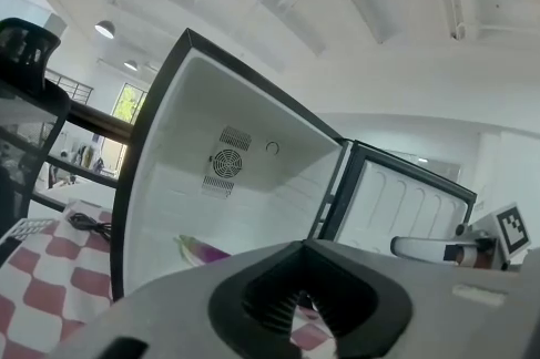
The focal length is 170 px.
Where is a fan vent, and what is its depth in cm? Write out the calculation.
Location: (227, 164)
Endpoints: (220, 151), (233, 177)
Apparent size = √((233 − 220)² + (177 − 151)²) = 29 px
Actual size ≈ 8.5 cm
Depth = focal length × actual size / apparent size = 170 × 8.5 / 29 = 49.8 cm
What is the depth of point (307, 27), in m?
2.704
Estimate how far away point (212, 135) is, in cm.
42.5
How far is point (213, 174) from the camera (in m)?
0.447
